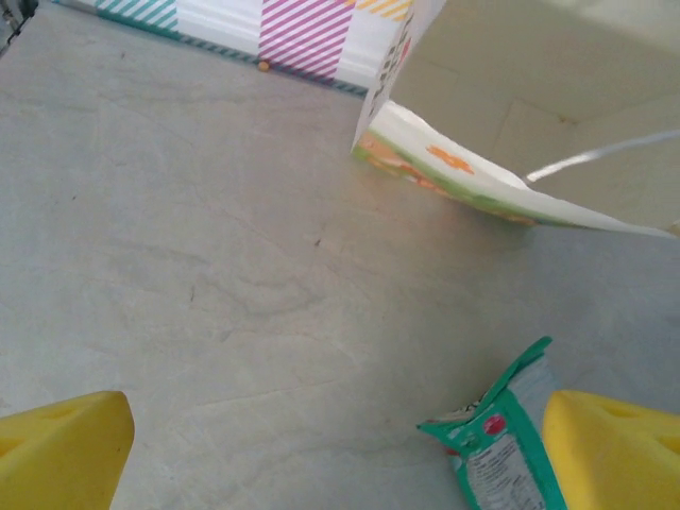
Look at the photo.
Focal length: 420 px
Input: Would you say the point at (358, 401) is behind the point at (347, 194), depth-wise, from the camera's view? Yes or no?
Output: no
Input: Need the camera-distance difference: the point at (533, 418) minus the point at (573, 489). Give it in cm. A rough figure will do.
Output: 21 centimeters
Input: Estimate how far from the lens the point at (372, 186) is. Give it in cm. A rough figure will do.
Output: 41 centimeters
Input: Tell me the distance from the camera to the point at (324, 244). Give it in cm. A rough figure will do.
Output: 37 centimeters
